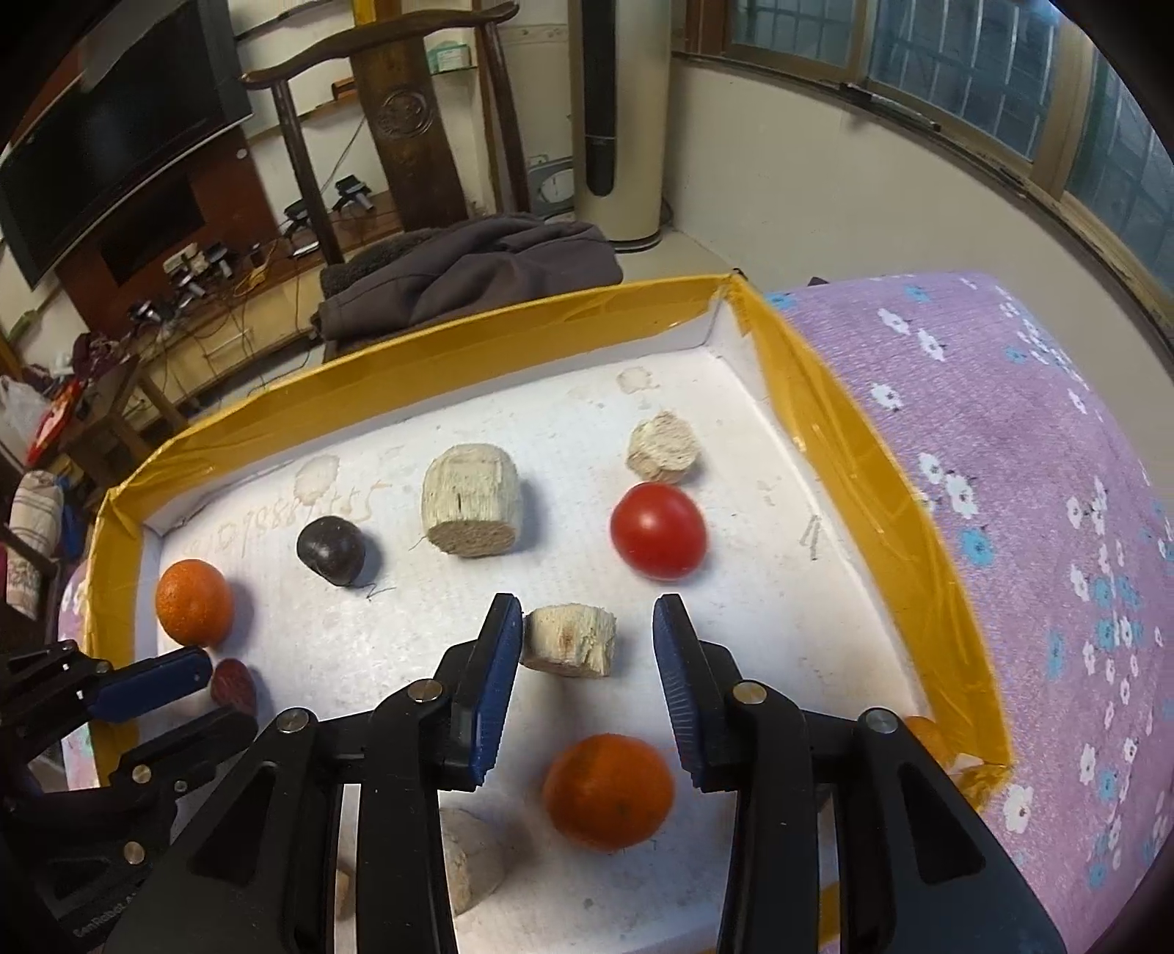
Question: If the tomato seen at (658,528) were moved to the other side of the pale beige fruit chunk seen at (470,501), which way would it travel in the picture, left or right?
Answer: Left.

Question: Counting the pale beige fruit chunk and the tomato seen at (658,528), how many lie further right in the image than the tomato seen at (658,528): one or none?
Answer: None.

